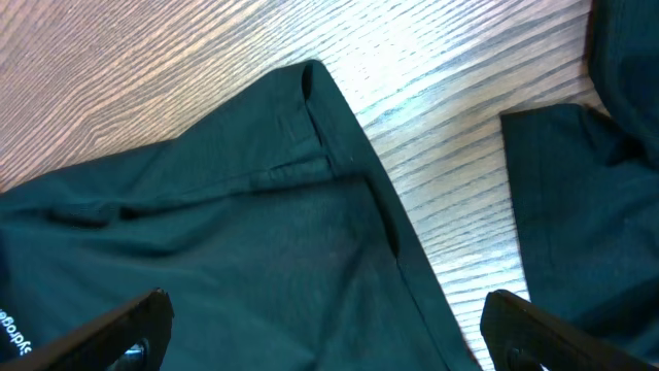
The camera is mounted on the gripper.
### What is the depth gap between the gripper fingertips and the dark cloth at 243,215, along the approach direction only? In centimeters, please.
15.5 cm.

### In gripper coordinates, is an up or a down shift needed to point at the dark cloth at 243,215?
Down.

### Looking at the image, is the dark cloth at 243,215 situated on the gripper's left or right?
Left.

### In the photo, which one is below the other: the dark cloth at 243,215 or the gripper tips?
The gripper tips.

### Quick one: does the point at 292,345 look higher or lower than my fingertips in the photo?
Lower.

